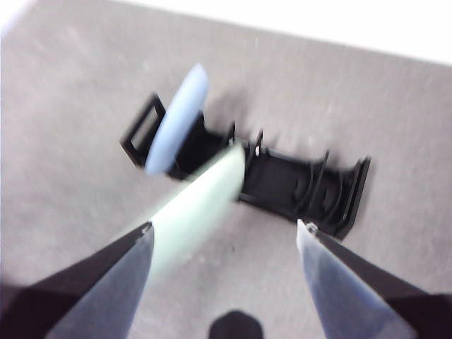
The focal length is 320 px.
[request] Hey, which is nearer the camera, the blue plate at <177, 120> or the rack at <304, 186>?
[reply] The blue plate
[request] how long the blue plate at <177, 120> in real life
No need to be exact.
[reply] 18 cm
